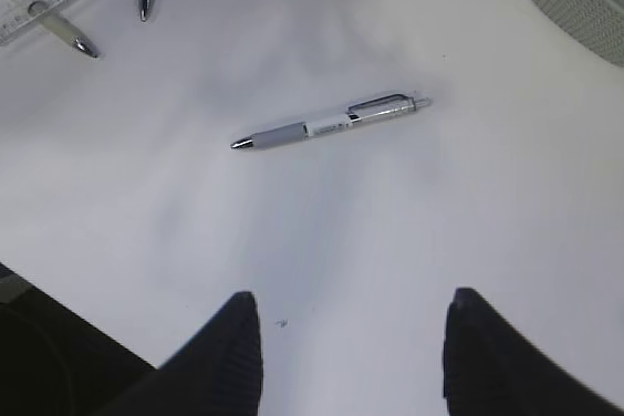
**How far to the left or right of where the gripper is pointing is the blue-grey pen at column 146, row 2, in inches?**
left 5.6

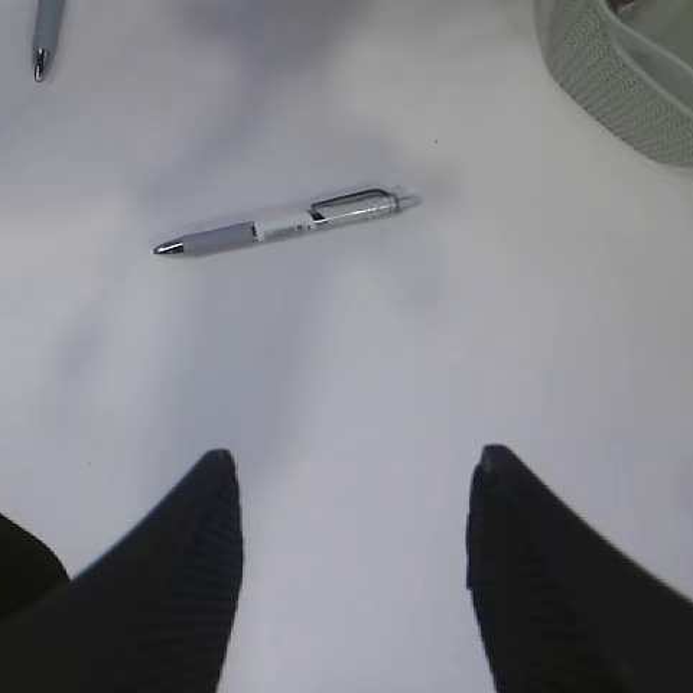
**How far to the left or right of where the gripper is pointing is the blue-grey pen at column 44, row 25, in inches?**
left 6.3

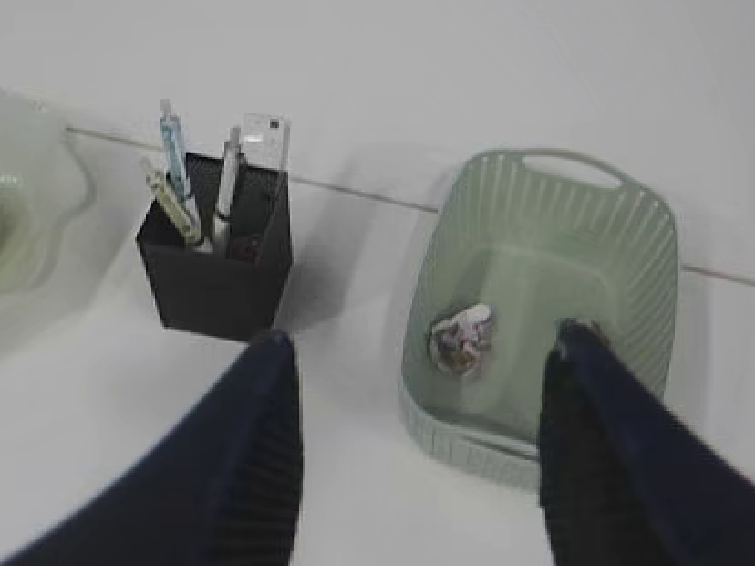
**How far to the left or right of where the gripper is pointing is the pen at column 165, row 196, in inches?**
left 5.6

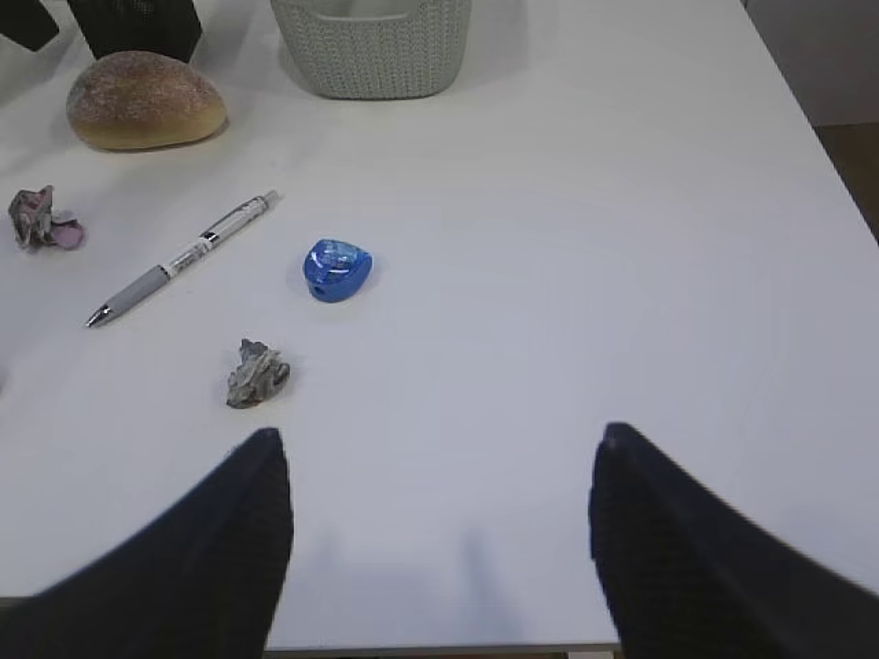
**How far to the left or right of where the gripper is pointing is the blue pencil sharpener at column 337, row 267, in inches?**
left 2.2

